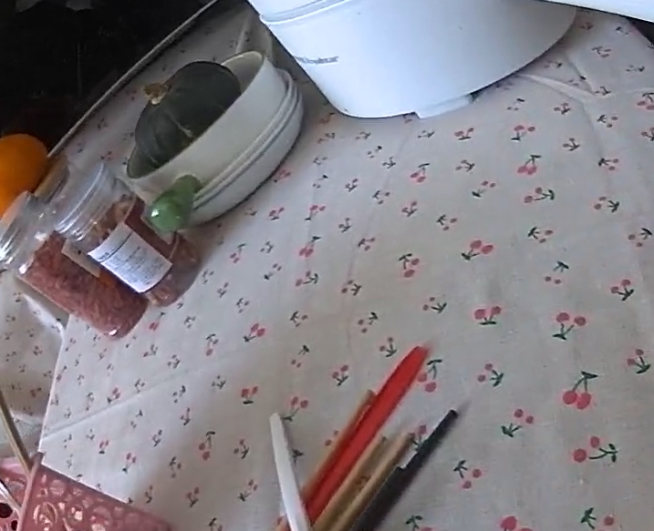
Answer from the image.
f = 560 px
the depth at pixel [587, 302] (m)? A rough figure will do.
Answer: Around 0.24 m.
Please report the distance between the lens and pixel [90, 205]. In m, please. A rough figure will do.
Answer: Close to 0.38 m.
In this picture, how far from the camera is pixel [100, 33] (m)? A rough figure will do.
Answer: Estimated at 0.54 m.
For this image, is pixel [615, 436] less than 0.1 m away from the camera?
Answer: Nope
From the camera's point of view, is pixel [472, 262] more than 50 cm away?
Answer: Nope
